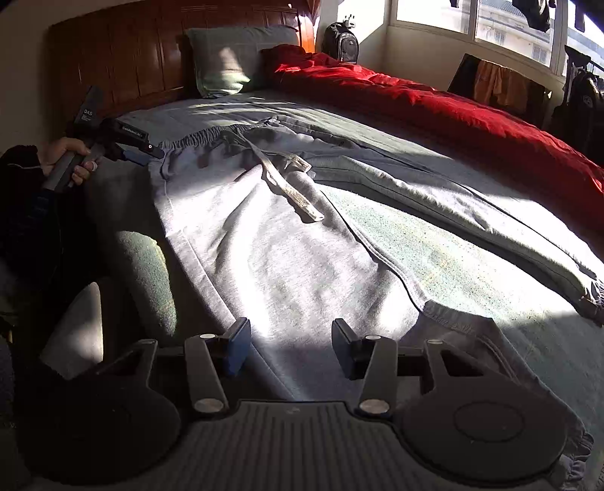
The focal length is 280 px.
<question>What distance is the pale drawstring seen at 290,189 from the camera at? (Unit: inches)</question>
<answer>17</answer>
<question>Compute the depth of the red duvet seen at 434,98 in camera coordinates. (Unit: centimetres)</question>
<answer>73</answer>
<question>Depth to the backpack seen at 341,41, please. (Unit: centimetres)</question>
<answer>149</answer>
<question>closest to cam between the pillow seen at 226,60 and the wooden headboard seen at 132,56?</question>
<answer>wooden headboard</answer>
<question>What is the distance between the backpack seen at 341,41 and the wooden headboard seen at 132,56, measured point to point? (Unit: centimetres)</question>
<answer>138</answer>
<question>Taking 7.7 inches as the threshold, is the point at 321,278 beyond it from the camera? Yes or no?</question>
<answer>yes</answer>
